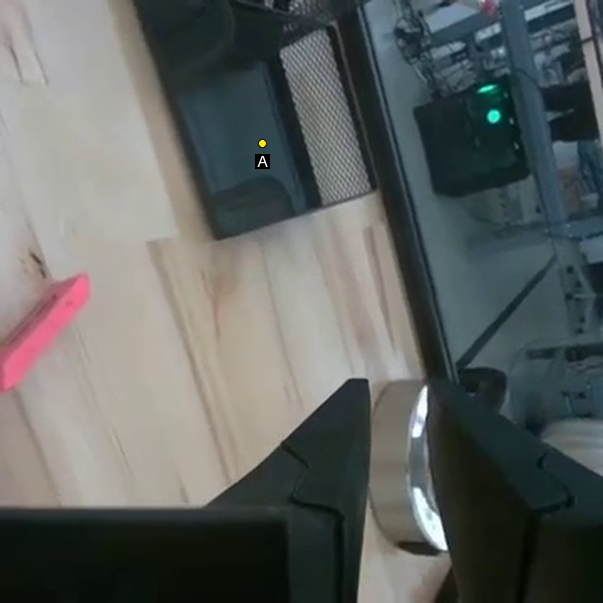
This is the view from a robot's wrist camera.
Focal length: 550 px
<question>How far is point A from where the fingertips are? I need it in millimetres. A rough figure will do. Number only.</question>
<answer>257</answer>
